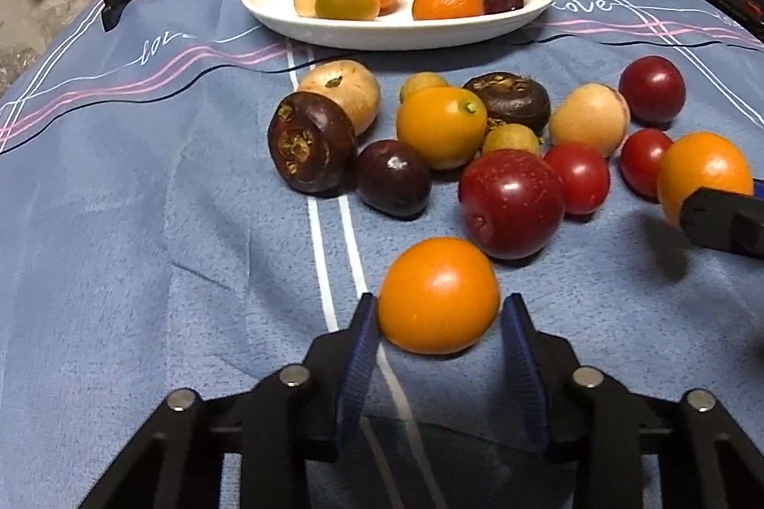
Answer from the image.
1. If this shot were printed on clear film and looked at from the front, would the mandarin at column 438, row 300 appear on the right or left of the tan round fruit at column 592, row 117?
left
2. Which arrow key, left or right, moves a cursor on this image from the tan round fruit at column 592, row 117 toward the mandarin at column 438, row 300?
left
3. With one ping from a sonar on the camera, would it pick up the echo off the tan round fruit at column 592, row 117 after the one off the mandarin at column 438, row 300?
yes
